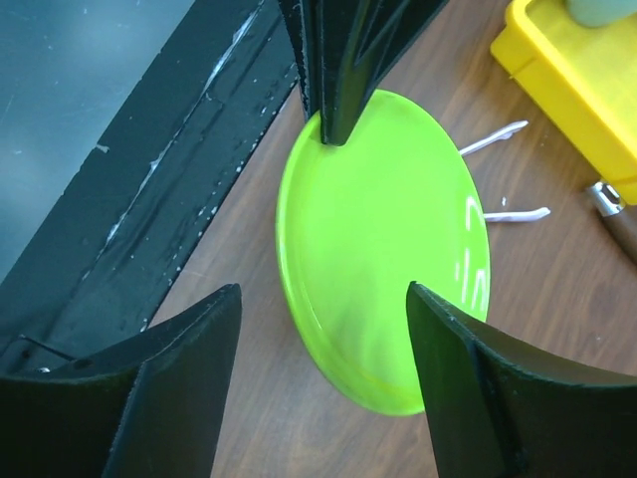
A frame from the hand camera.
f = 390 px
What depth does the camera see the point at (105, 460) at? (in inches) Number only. 2.5
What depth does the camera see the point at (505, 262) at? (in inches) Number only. 14.8
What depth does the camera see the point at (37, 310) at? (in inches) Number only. 12.1
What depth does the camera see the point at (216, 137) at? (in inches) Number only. 13.3
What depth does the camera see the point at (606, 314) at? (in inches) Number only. 15.3
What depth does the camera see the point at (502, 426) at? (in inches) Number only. 2.7
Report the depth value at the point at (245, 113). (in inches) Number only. 13.5
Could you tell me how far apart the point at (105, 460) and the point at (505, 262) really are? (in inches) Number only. 14.8
